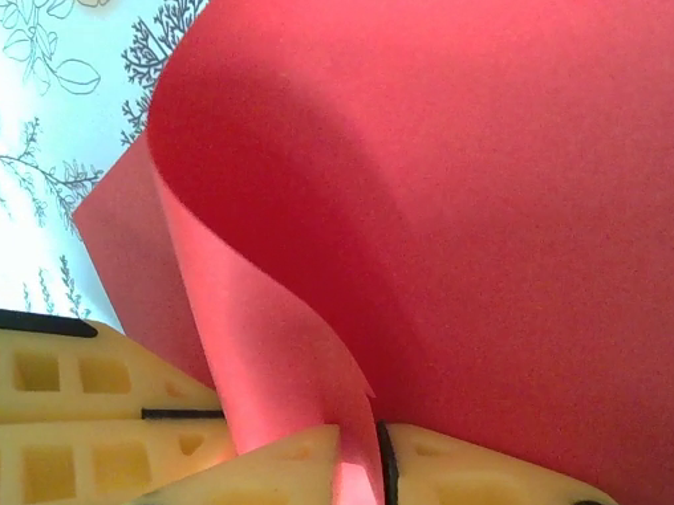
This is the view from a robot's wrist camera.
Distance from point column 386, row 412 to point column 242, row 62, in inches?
I'd say 2.5 inches.
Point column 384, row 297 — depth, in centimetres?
It's 8.4 centimetres away.
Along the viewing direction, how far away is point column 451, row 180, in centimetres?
The depth is 7.3 centimetres.
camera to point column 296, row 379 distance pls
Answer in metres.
The camera is 0.091 metres from point column 296, row 379.
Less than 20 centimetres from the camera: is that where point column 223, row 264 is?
Yes.
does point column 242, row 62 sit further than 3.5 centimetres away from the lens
Yes.
